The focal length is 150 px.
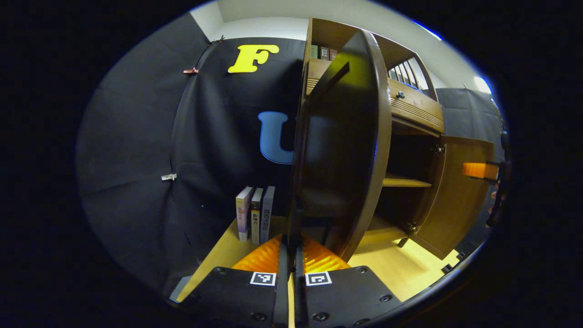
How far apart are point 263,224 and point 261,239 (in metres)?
0.10

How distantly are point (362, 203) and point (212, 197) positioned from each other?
845 mm

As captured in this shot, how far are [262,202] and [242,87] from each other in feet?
2.21

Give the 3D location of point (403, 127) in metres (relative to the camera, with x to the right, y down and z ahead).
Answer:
(0.388, -0.151, 0.374)

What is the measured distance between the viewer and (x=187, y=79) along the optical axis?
55.6 centimetres

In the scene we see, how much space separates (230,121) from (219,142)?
0.14 meters

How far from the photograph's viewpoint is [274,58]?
2.143 feet

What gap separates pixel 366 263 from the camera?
37.6 cm

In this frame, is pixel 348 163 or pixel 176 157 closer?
pixel 348 163

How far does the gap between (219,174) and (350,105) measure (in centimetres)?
76.6

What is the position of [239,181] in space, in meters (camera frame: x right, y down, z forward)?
(-0.276, 0.093, 0.750)

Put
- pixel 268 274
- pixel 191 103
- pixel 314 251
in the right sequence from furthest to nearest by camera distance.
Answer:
pixel 191 103 → pixel 314 251 → pixel 268 274

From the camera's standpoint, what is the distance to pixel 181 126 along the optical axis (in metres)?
0.61

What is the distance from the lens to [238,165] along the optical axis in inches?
28.90

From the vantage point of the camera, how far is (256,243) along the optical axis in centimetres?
51.5

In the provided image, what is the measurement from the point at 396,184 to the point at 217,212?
90.2cm

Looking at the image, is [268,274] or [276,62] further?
[276,62]

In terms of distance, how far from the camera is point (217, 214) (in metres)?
0.76

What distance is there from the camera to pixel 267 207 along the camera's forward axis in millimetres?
493

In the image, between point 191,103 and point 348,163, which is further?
point 191,103

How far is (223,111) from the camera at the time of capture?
2.190 ft

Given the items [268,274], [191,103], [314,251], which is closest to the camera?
[268,274]

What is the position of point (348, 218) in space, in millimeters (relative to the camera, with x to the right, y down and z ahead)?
(41, 42, 93)
